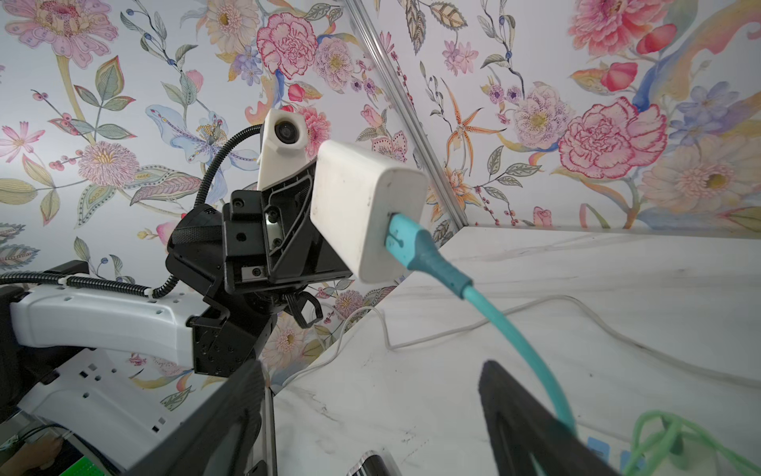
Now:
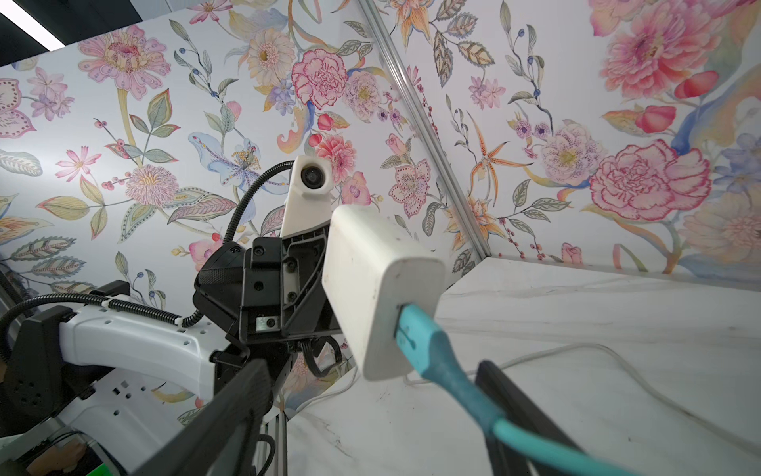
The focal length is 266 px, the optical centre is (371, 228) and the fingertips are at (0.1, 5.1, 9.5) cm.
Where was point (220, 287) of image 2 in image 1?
[197, 247]
